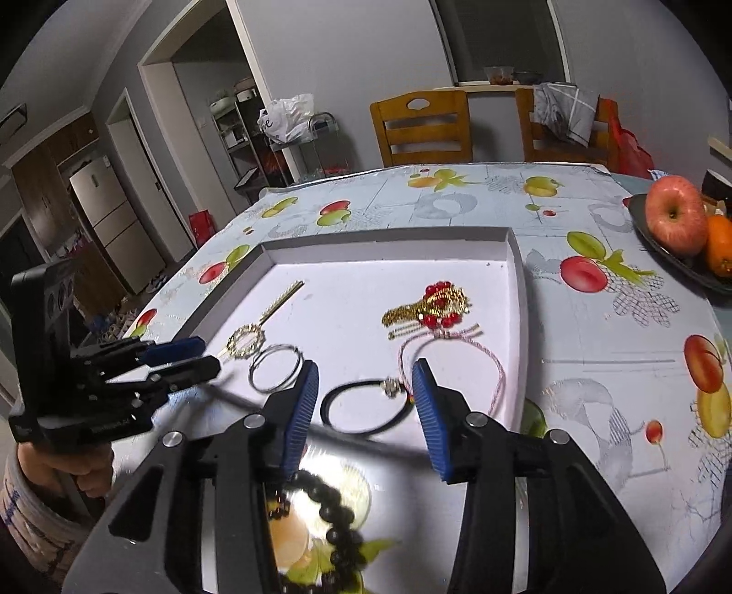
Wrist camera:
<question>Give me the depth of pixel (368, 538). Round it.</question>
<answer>11 centimetres</answer>
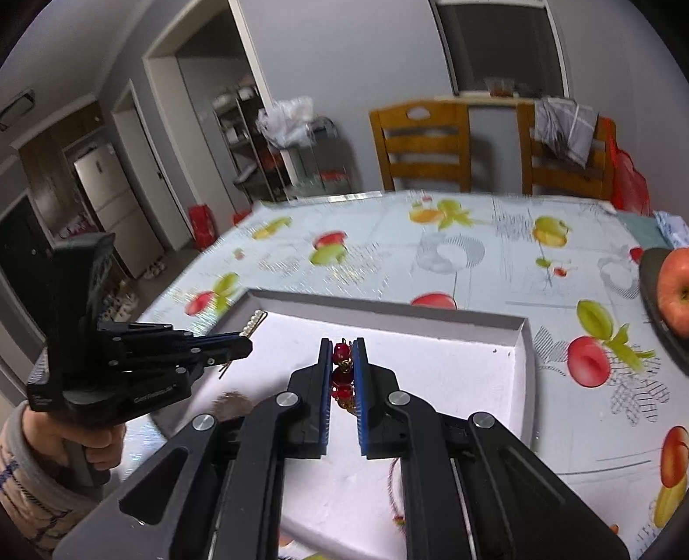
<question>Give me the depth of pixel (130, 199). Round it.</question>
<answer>245 centimetres</answer>
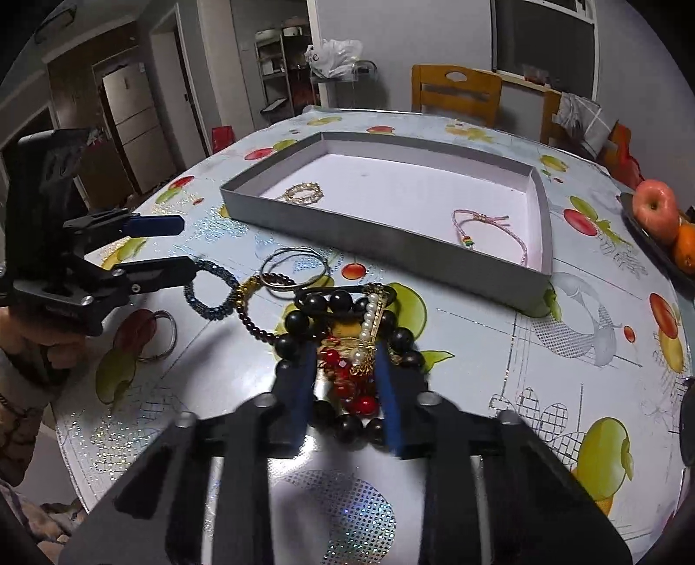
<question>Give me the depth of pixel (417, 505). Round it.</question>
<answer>9 centimetres</answer>
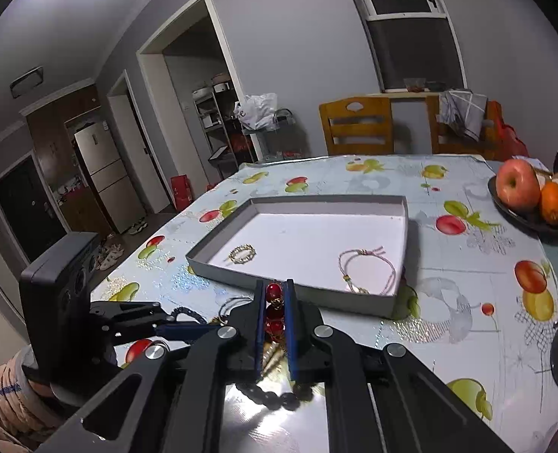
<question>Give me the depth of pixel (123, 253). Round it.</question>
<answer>234 centimetres</answer>
